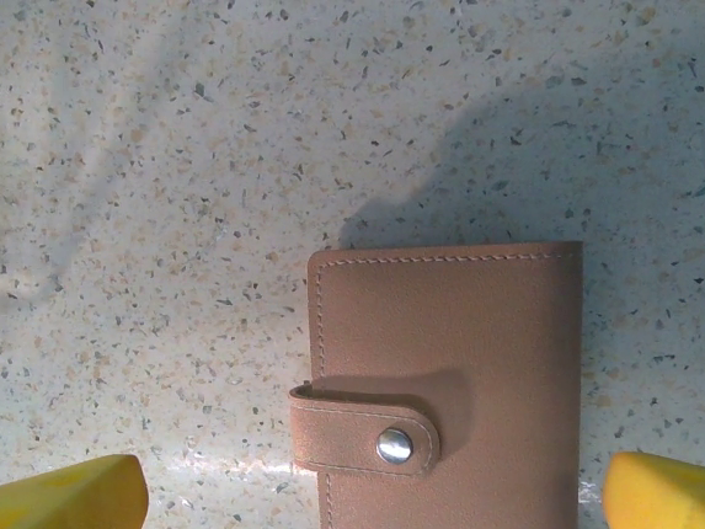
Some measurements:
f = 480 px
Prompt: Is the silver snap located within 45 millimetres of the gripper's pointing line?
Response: yes

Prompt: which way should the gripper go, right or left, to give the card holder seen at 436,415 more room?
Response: left

